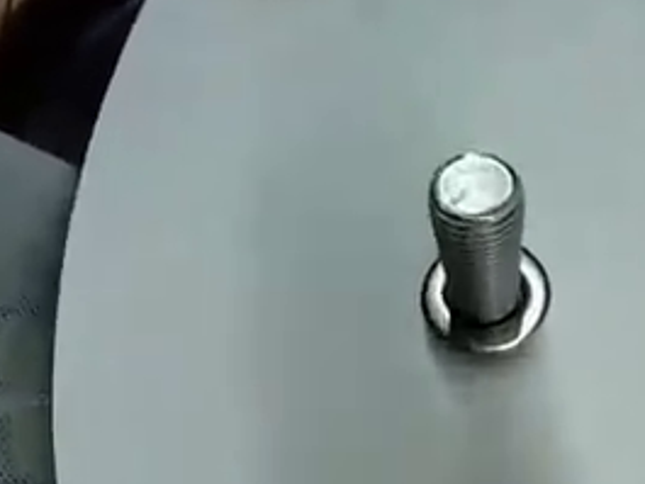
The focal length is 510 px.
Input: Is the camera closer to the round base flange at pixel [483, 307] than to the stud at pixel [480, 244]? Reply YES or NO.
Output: NO
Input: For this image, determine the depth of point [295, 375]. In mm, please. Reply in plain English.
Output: The picture puts point [295, 375] at a depth of 169 millimeters.
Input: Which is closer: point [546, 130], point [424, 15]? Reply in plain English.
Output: Looking at point [546, 130] and point [424, 15], the camera sits closer to point [546, 130].
